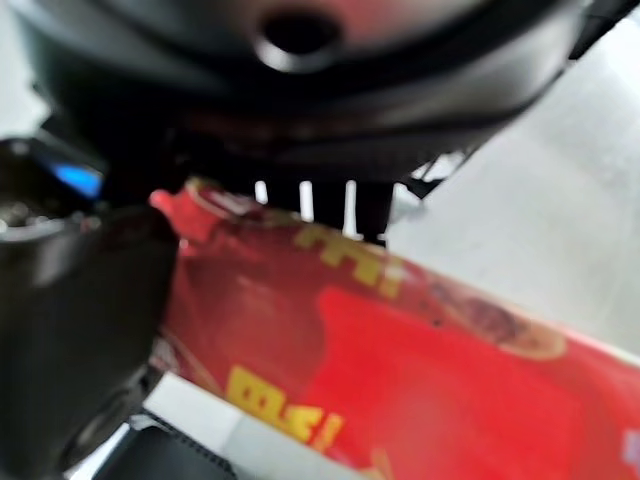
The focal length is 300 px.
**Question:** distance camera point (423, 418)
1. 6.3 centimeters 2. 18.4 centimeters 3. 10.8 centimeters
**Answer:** 1. 6.3 centimeters

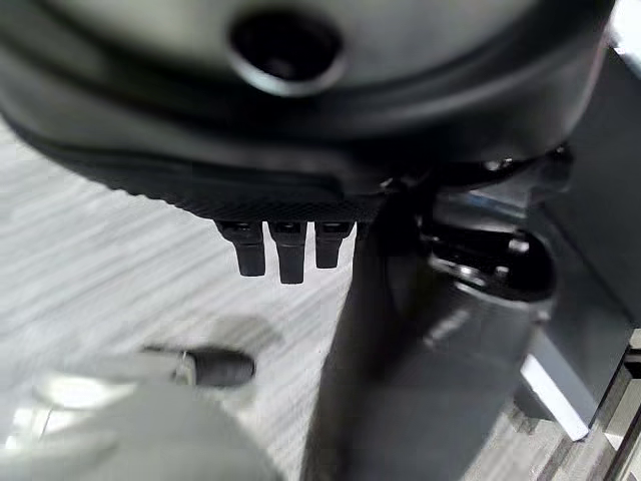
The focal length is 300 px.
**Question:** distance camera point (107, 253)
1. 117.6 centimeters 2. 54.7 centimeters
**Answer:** 2. 54.7 centimeters

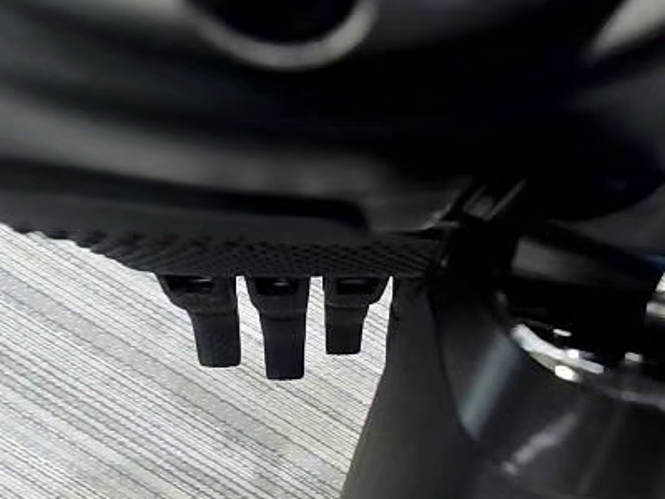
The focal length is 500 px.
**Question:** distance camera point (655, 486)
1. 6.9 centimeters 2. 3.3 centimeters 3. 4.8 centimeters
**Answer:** 3. 4.8 centimeters

